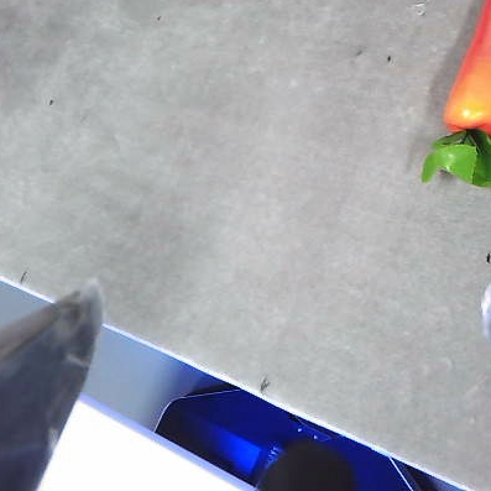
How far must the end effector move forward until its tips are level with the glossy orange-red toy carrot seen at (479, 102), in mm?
Something like 229 mm.
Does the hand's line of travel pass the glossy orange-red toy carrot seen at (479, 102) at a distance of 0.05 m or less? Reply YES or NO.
NO
